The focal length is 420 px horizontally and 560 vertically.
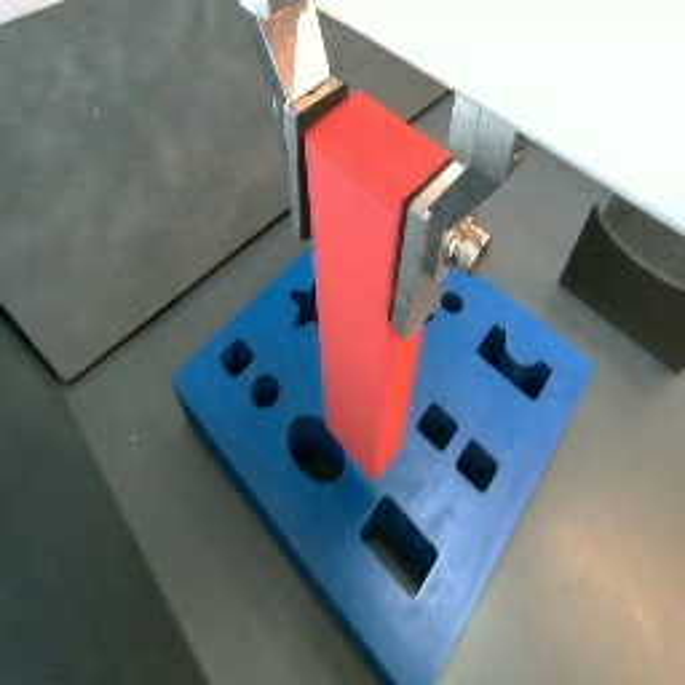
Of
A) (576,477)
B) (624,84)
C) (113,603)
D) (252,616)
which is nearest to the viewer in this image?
(624,84)

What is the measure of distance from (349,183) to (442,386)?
0.682ft

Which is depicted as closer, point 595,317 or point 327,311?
point 327,311

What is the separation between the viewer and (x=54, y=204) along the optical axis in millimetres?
351

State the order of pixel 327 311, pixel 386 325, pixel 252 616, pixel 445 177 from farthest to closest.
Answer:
pixel 252 616 > pixel 327 311 > pixel 386 325 > pixel 445 177

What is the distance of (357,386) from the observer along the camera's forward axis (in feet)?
0.614

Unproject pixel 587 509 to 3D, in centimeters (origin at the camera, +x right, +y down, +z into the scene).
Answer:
(19.2, 9.4, 31.5)

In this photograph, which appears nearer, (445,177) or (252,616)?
(445,177)

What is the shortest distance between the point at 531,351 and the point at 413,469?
0.405ft

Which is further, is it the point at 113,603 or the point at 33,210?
the point at 33,210

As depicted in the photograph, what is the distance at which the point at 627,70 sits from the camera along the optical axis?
6.2 centimetres

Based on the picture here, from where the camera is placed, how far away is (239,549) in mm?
301

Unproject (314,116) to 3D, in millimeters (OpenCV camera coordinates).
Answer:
(-6, -54, 130)

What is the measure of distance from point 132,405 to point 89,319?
0.071 metres

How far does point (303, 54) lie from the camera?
4.96 inches

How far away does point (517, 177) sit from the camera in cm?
50.7

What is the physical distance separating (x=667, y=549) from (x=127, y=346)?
0.455m

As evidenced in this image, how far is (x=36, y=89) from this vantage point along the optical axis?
34.1cm

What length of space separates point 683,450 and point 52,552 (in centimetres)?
45.0

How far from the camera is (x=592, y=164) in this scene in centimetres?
7.0

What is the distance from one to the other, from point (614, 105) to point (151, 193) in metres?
0.397

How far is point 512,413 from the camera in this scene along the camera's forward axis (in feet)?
0.974

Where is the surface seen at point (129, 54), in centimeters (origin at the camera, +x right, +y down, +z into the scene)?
(-18.5, -19.7, 37.5)
